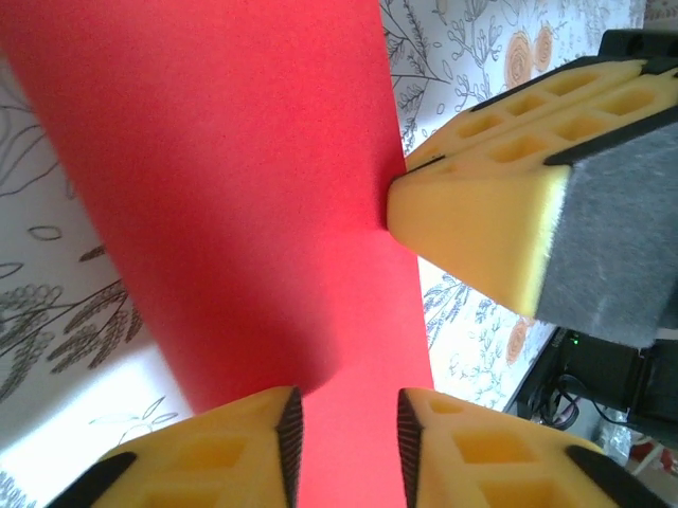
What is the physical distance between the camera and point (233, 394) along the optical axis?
0.094 m

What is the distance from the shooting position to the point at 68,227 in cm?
8.8

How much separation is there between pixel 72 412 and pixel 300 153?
8.0 cm

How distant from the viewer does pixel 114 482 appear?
57 mm

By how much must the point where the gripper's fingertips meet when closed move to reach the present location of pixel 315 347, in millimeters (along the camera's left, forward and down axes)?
(8, 1, -13)

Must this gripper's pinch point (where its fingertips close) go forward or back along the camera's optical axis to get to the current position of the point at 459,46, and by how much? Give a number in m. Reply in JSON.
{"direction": "forward", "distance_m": 0.094}

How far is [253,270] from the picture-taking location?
0.082m

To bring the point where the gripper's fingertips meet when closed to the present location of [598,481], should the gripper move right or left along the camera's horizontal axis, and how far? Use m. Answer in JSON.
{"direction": "right", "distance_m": 0.033}

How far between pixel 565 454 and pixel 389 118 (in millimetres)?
72

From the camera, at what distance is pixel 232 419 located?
7.4cm

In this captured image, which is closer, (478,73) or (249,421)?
(249,421)

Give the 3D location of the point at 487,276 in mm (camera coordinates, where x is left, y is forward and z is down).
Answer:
(-32, 90, 5)

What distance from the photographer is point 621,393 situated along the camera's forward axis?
367 millimetres

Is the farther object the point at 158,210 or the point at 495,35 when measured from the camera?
the point at 495,35

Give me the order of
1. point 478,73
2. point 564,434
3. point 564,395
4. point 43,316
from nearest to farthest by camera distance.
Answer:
point 564,434
point 43,316
point 478,73
point 564,395

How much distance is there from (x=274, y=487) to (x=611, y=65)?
12.2cm

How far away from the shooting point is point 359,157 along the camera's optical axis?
0.090 m

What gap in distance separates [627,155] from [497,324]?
235 mm

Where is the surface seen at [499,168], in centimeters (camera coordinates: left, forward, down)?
(-3.2, 8.3, -1.7)

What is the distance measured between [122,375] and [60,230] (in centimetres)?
3.9

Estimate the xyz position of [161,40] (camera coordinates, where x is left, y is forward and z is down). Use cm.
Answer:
(2.9, 6.5, -3.4)

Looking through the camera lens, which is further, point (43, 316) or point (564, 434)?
point (43, 316)

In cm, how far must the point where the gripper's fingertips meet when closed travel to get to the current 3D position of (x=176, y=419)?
5.5

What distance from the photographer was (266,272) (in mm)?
83

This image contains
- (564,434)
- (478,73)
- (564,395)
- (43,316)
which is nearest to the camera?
(564,434)

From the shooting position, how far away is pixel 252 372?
91 millimetres

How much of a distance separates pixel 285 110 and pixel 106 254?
5.4 centimetres
